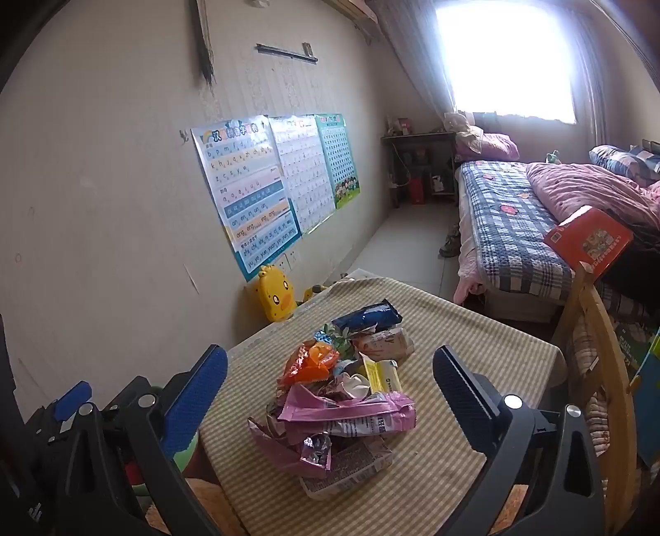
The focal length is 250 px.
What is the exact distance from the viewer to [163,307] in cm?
61.7

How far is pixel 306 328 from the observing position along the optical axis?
1.769 ft

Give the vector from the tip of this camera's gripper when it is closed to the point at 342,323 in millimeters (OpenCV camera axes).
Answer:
(20, 43, 308)

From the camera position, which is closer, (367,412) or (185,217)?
(367,412)

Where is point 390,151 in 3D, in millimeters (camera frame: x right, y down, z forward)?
(616, -1283, 2306)

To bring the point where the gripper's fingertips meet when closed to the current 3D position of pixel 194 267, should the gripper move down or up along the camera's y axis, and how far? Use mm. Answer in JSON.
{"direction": "up", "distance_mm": 69}

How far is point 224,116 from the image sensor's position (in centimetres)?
71.6

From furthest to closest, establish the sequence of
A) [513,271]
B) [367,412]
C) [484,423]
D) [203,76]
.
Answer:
[203,76] → [513,271] → [367,412] → [484,423]

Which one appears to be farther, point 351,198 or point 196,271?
point 351,198

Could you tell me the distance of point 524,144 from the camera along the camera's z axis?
1.75 m

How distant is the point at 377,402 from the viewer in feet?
0.85

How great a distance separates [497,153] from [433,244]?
108.7 cm

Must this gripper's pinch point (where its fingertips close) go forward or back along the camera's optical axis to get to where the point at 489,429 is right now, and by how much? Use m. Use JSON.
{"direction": "back", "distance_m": 0.072}

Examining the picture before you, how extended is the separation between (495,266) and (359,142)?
1.60 metres

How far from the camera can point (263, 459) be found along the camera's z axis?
0.977 feet

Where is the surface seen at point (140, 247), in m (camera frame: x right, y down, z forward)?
(-0.514, -0.084, 0.541)

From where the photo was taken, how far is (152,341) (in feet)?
1.91

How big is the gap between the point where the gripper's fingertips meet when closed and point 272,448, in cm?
22.2

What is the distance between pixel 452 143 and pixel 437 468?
2.52 m

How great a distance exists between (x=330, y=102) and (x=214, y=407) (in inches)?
65.14

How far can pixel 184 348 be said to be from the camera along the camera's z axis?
68.0 centimetres

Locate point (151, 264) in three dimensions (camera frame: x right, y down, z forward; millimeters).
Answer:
(-497, -37, 577)

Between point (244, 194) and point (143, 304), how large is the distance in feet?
1.74

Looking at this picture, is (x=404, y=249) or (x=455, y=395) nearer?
(x=455, y=395)

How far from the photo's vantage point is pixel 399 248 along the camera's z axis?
1749 millimetres

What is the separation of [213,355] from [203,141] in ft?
2.73

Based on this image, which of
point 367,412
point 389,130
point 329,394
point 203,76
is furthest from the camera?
point 389,130
